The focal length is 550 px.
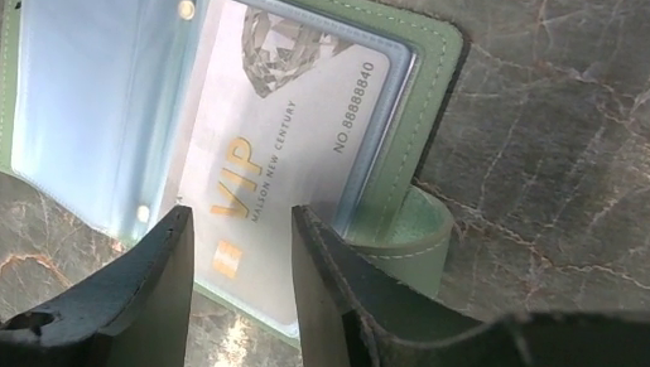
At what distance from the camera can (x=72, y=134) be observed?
18.3 centimetres

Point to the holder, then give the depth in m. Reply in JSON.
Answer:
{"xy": [19, 40], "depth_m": 0.184}

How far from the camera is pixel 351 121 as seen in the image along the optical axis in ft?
0.474

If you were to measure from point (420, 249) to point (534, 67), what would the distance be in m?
0.052

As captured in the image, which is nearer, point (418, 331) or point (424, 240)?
point (418, 331)

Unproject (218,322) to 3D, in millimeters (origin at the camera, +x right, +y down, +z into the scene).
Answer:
(-37, 47, 186)

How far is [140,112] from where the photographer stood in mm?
169

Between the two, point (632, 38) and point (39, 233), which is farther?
point (39, 233)

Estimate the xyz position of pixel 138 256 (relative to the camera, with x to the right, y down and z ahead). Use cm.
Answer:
(-3.6, 1.4, 10.1)

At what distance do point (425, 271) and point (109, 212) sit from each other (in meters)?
0.109

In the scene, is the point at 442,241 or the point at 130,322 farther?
the point at 442,241

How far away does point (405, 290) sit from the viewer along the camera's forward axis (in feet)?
0.301

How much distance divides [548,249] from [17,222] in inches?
7.89

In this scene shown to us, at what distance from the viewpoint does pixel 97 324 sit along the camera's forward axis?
69 mm

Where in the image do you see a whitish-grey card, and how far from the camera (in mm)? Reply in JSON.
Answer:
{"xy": [283, 135], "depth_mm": 152}

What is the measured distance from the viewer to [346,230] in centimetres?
15.3

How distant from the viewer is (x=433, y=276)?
5.94 inches

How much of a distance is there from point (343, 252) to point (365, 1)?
0.068 meters

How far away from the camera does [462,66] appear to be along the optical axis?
13.7 cm
